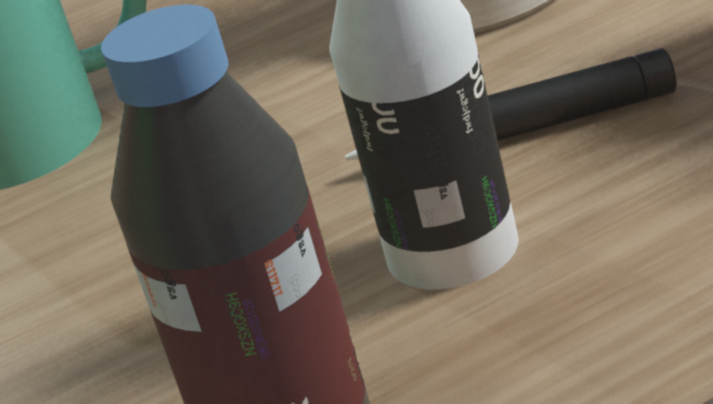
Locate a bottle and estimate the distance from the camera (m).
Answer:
(222, 225), 0.438 m

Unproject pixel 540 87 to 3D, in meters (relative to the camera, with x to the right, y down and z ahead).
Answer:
(0.066, -0.041, 0.620)

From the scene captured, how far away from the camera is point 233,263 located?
0.444 metres

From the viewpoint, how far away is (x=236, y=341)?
456mm

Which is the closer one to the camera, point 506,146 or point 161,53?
point 161,53

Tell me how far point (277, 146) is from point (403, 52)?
79mm

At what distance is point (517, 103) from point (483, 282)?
0.090 metres

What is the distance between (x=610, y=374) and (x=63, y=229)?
239mm

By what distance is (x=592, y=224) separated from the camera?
56.8 centimetres

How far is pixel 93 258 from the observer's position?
624 mm

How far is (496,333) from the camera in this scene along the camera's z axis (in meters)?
0.530

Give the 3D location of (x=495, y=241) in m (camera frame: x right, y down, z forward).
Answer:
(0.045, 0.013, 0.554)

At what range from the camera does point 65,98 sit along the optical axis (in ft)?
2.251

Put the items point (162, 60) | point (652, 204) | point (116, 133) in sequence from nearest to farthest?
point (162, 60), point (652, 204), point (116, 133)

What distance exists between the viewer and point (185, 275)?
446 millimetres

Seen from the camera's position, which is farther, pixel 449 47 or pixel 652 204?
pixel 652 204

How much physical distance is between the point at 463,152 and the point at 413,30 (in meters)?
0.045

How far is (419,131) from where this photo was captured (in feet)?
1.724
